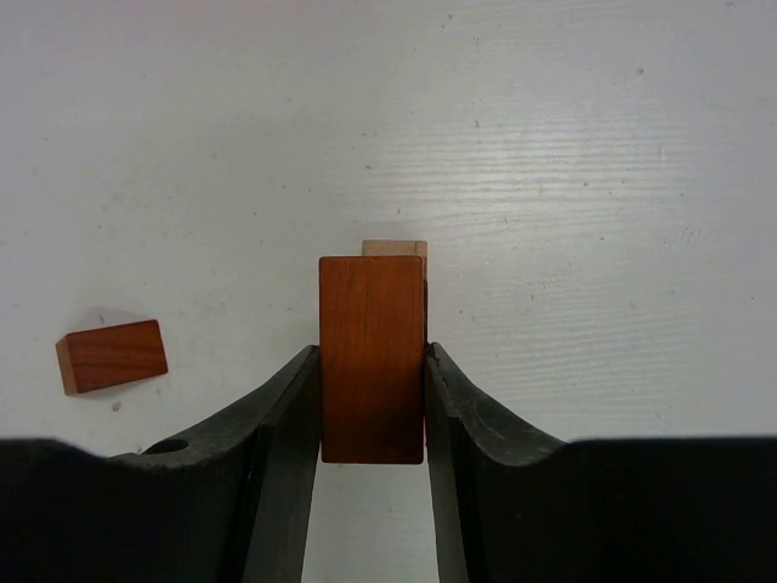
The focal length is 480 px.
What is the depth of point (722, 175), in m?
0.239
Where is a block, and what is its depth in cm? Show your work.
Pixel: (370, 296)
Edges: (371, 256), (371, 463)
Size in the image = 463 - 256 = 207 px
Actual size ≈ 6.0 cm
Depth = focal length × actual size / size in the image = 480 × 6.0 / 207 = 13.9 cm
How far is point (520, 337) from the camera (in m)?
0.242
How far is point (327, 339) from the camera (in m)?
0.138
